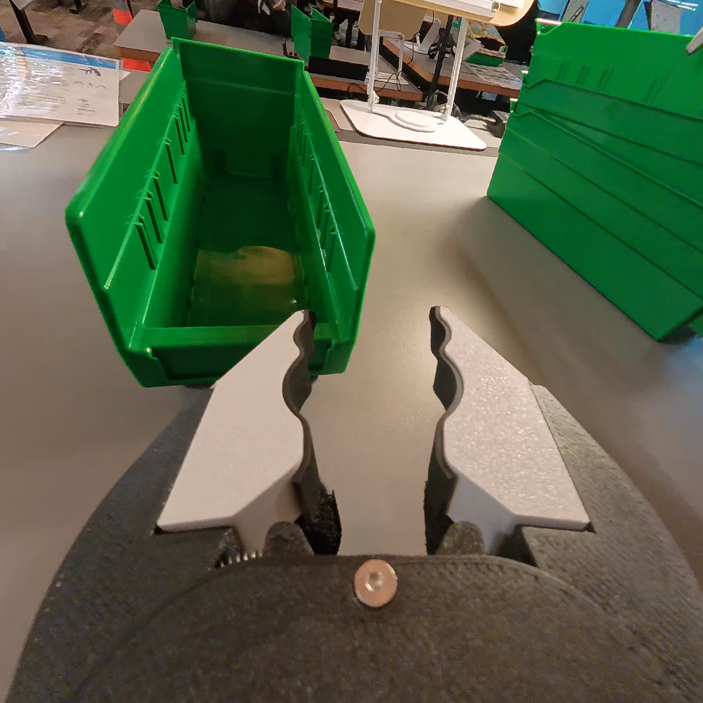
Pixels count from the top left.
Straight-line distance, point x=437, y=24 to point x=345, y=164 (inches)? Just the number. 85.4
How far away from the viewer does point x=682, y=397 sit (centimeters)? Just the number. 24.7
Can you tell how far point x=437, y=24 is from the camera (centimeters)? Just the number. 167.2
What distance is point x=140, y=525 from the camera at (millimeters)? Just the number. 65
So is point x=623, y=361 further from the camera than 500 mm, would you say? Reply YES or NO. NO.
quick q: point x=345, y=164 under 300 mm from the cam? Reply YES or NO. YES.
